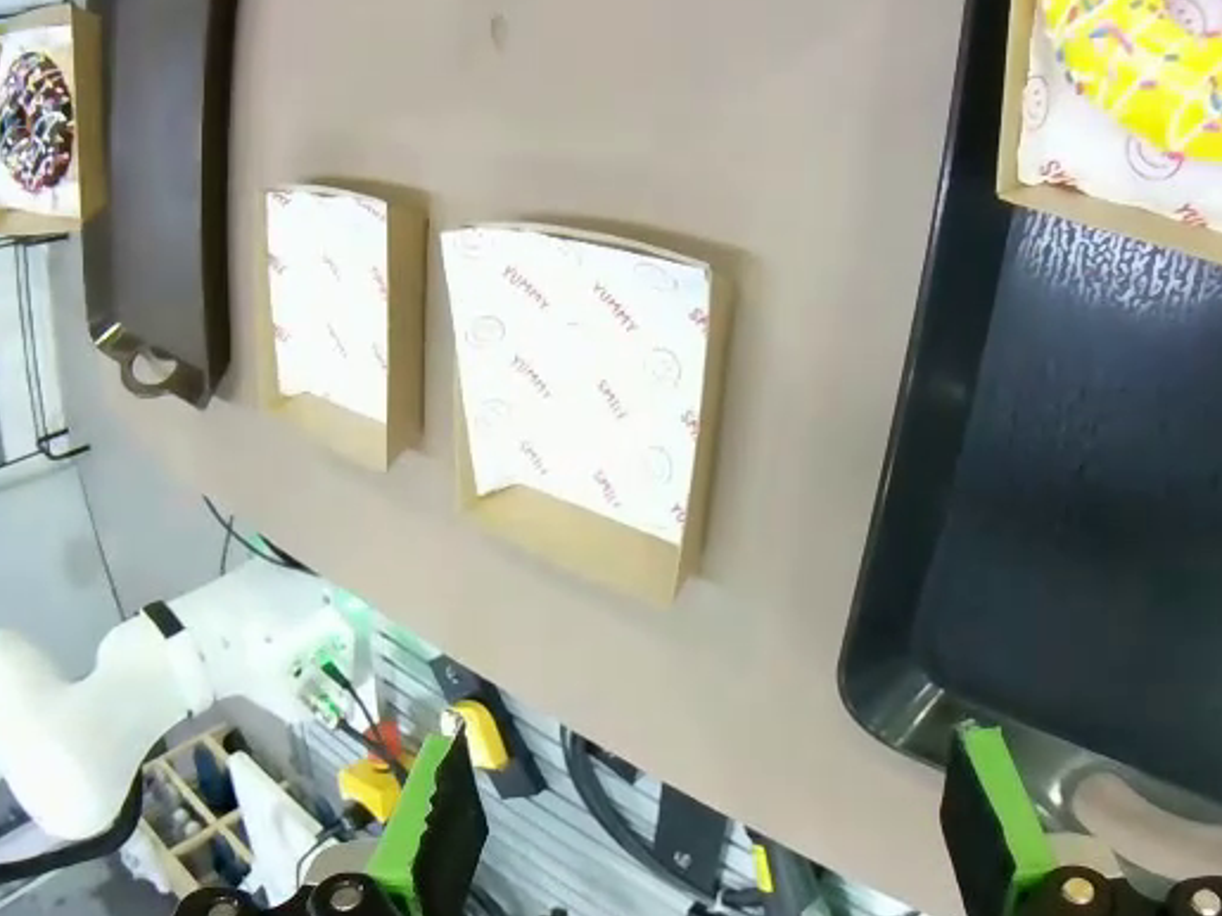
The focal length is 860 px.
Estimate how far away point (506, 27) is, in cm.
34.3
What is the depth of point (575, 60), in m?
0.33
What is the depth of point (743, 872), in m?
0.64
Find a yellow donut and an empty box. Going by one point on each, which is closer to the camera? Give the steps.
Yellow donut: pixel (1194, 22), depth ≈ 17.6 cm
Empty box: pixel (594, 551), depth ≈ 39.2 cm
Comparison: 17.6 < 39.2
Answer: yellow donut
